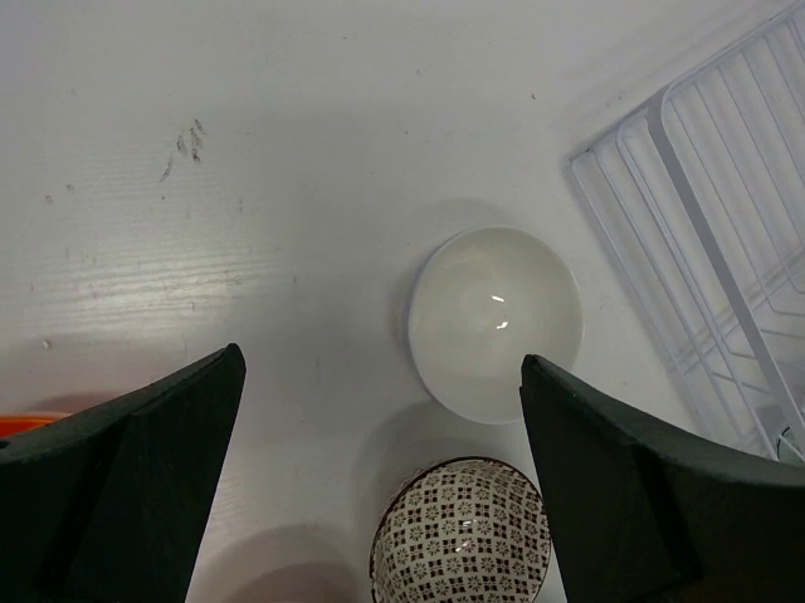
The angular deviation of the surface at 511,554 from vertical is 49 deg.
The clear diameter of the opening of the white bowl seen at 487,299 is 108 millimeters.
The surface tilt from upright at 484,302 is 69 deg.
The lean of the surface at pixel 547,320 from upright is 28 deg.
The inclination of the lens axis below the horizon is 72 deg.
